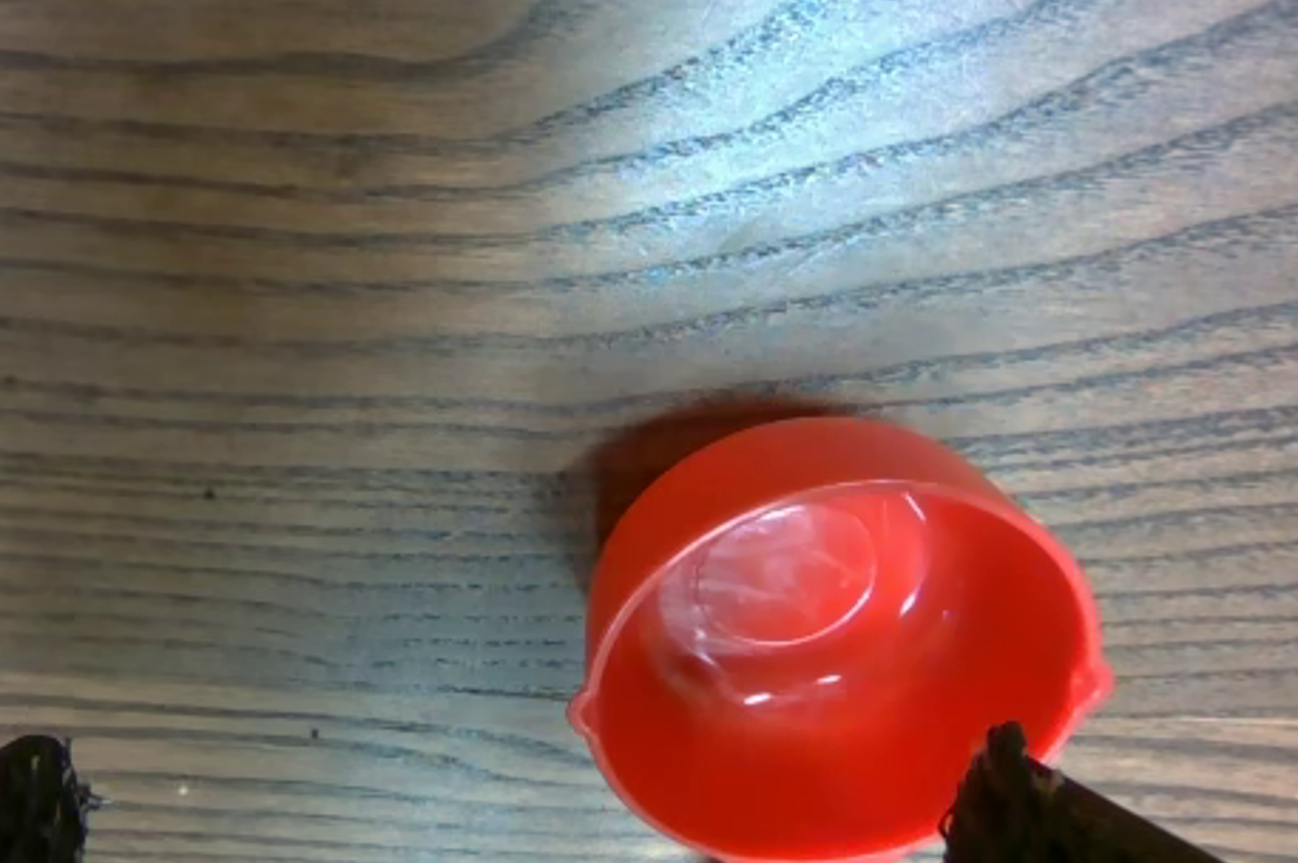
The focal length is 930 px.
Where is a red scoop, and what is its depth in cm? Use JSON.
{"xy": [842, 617], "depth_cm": 14.4}
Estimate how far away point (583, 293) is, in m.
0.131
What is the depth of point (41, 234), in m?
0.128
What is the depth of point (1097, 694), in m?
0.116
